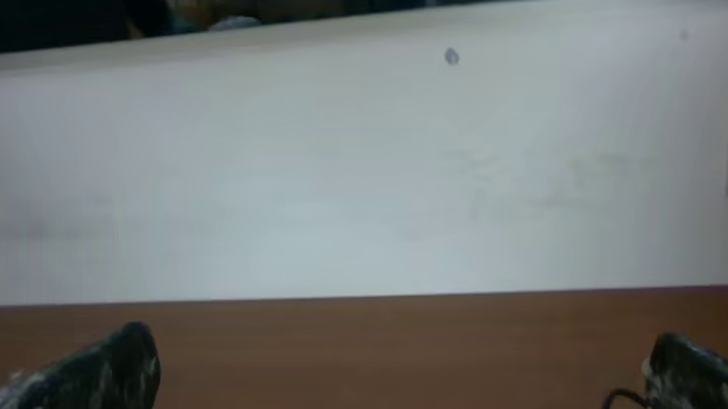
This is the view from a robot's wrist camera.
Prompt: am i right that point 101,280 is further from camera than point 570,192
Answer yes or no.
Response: Yes

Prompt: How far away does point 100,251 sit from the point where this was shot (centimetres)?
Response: 81.4

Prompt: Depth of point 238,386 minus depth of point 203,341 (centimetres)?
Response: -9.9

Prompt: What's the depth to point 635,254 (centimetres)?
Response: 65.5

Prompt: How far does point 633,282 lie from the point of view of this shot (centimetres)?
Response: 67.0

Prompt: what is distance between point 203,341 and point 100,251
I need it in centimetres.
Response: 24.6

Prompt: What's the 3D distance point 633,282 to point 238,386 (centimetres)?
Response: 52.7

